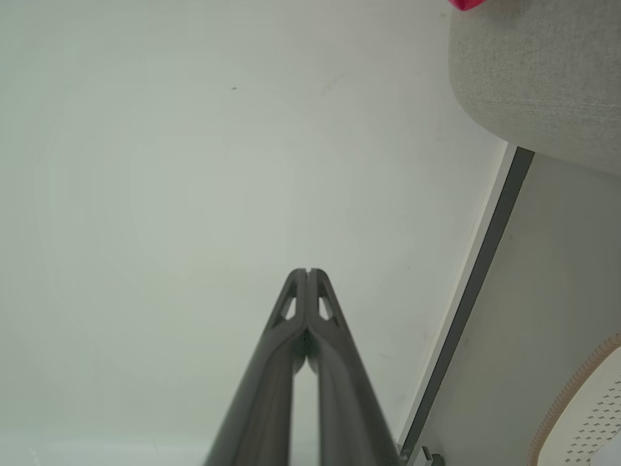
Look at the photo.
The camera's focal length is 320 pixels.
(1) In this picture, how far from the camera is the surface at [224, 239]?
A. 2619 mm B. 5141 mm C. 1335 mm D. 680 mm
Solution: D.
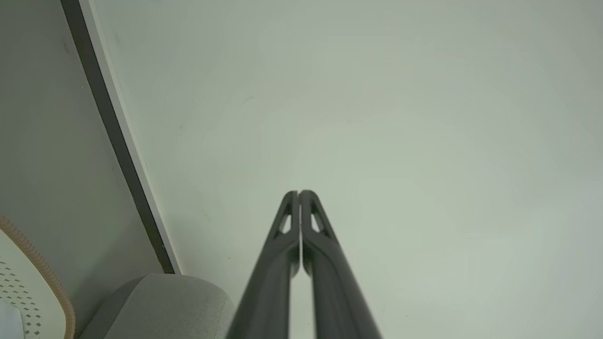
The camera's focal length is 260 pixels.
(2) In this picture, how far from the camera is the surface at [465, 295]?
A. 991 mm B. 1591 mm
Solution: A.
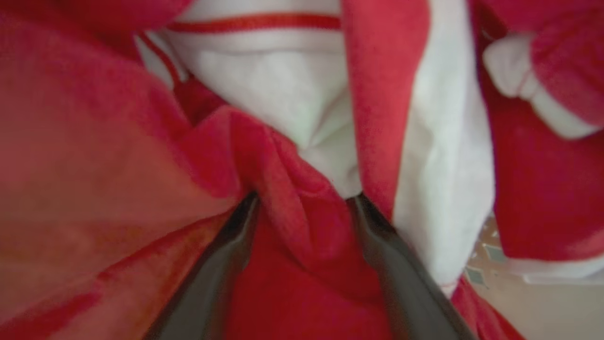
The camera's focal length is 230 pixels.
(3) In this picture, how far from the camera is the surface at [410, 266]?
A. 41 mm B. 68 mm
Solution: B.
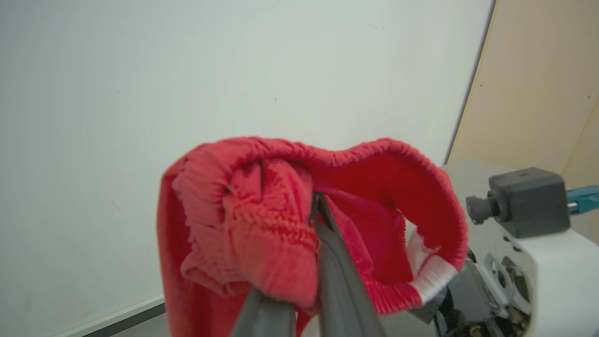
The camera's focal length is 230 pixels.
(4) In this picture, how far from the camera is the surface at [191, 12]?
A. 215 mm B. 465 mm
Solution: B.
